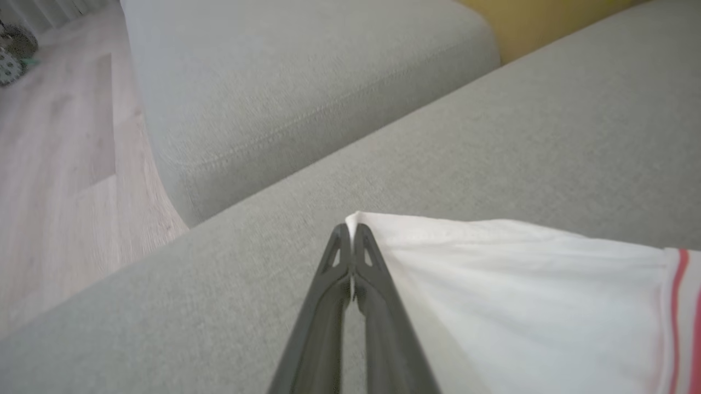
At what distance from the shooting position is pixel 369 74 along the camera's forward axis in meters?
0.350

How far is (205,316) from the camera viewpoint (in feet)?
0.520

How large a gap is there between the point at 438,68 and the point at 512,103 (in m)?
0.186

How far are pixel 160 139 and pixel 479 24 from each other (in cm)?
50.8

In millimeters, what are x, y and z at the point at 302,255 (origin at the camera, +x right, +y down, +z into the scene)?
(-30, 30, 172)

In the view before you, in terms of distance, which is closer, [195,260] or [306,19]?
[195,260]

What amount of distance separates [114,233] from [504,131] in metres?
0.907

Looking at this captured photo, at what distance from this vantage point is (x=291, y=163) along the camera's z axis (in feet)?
1.089

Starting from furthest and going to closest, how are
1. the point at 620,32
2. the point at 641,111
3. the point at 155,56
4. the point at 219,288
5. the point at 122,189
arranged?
the point at 122,189 → the point at 155,56 → the point at 620,32 → the point at 641,111 → the point at 219,288

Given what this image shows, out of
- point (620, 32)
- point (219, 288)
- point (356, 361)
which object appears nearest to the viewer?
point (356, 361)

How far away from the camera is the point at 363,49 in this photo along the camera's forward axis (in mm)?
364

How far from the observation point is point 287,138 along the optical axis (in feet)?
1.063

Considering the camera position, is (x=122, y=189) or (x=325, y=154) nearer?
(x=325, y=154)

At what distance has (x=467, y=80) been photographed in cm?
41.1

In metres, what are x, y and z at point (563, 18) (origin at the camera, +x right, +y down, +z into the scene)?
(0.344, -0.308, 0.409)

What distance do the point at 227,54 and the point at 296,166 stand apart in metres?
0.211

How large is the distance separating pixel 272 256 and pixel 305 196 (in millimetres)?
54

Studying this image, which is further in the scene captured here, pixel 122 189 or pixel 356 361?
pixel 122 189

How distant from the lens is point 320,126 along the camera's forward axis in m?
0.335

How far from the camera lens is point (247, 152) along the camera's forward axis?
313 mm

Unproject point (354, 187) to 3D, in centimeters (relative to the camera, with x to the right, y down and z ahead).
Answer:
(0.3, -1.6, 20.1)

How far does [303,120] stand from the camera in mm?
328

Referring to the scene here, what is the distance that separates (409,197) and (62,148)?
54.91 inches
